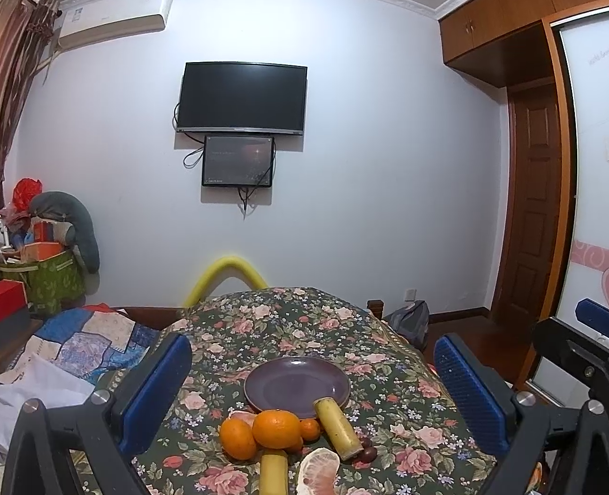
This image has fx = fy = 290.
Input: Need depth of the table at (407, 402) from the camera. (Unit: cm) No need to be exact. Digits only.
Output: 47
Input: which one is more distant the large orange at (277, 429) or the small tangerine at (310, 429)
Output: small tangerine
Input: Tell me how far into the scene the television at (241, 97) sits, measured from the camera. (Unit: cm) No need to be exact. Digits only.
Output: 147
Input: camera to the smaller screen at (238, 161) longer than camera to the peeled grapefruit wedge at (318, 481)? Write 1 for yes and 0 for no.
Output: 1
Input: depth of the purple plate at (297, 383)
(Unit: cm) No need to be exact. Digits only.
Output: 52
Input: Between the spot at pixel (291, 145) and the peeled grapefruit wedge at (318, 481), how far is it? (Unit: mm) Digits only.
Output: 1639
